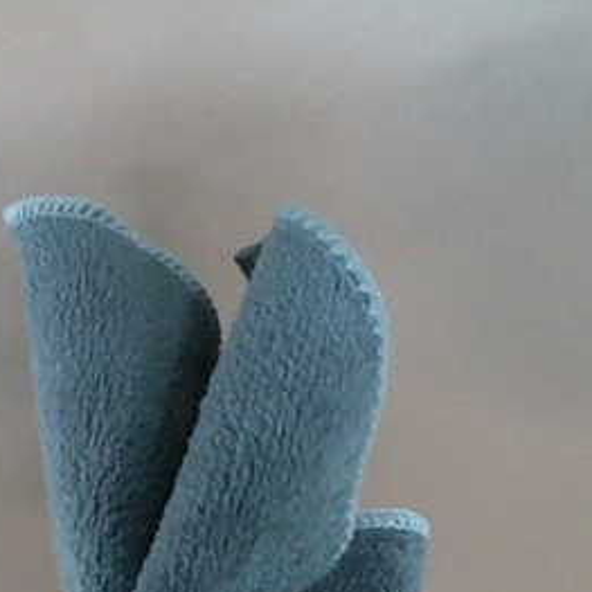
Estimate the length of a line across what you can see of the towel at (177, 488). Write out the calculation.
Real size ≈ 6.3 cm
Edges: (49, 507), (363, 461)
Size in the image = √((363 − 49)² + (507 − 461)²) = 317 px
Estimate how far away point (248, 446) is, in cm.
15.8
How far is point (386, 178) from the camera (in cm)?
37.3
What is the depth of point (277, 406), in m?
0.16
